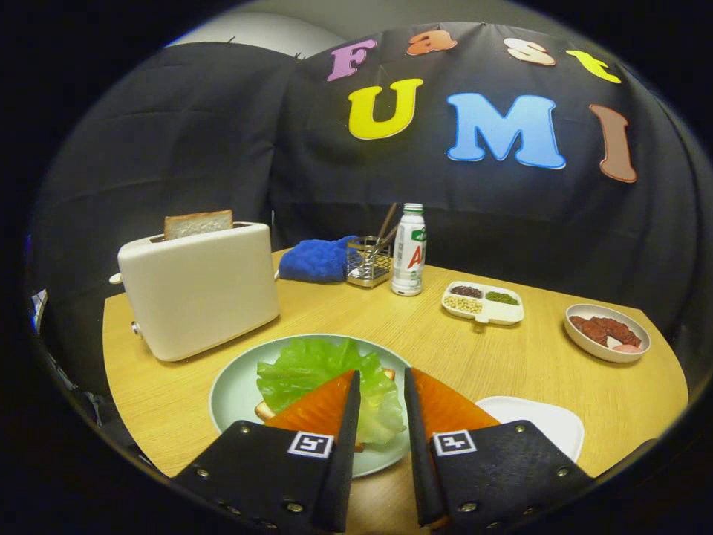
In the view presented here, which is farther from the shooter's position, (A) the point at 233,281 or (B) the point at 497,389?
(A) the point at 233,281

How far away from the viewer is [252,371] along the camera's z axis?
228 mm

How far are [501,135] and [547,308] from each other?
0.52m

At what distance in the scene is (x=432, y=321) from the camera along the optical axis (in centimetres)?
38.5

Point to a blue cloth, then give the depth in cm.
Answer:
(316, 258), 54.6 cm

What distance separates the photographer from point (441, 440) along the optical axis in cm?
5.8

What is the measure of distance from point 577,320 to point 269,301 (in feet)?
1.76

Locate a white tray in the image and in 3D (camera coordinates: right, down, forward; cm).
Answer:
[547,423], at (18.5, 17.9, 13.2)

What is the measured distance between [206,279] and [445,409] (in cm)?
28.7

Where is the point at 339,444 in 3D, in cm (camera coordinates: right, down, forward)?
(-0.8, 7.4, 6.6)

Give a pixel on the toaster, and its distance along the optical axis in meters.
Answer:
[201,290], 0.254 meters

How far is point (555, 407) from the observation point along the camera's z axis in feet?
0.48

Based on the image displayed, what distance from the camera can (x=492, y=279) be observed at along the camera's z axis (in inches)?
22.85

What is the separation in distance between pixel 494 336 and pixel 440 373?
137 millimetres

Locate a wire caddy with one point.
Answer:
(370,261)

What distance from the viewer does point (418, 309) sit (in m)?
0.43

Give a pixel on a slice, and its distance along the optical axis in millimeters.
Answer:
[197, 223], 286 millimeters

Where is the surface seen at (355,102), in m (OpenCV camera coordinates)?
(-0.025, -0.715, 0.719)

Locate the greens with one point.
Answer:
(313, 368)

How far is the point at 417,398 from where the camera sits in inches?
3.93

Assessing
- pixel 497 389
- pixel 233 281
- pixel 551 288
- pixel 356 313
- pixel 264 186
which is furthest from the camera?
pixel 264 186

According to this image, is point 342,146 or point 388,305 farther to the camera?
point 342,146

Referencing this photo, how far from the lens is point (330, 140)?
81.8cm
